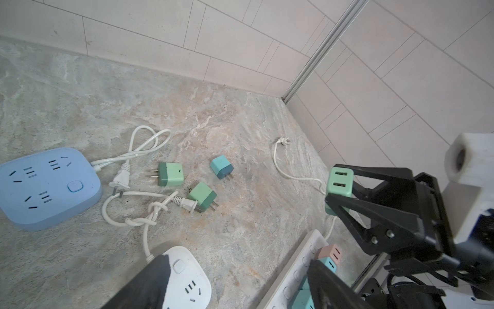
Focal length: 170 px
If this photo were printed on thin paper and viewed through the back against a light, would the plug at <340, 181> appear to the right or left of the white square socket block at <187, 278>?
Left.
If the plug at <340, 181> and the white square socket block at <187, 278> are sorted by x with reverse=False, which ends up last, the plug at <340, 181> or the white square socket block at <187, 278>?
The plug.
